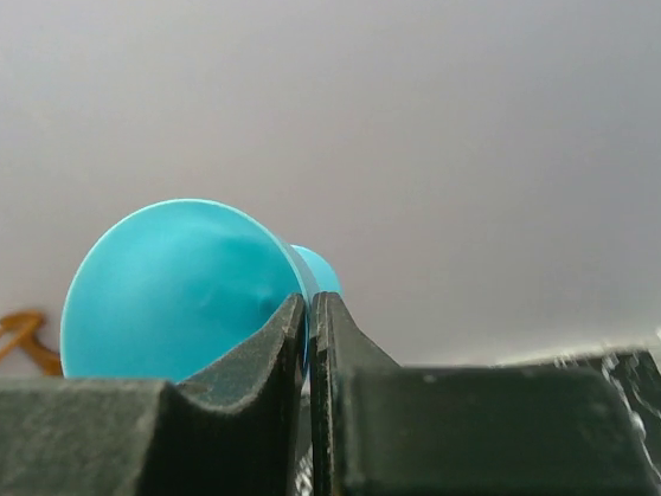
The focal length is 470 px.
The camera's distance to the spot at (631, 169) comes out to 57cm.
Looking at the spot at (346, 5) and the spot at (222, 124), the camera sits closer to the spot at (346, 5).
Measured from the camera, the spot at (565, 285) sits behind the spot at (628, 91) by 17cm.
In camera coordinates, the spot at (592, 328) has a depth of 73cm.
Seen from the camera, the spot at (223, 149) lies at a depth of 64cm.
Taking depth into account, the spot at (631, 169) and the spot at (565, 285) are 19cm apart.
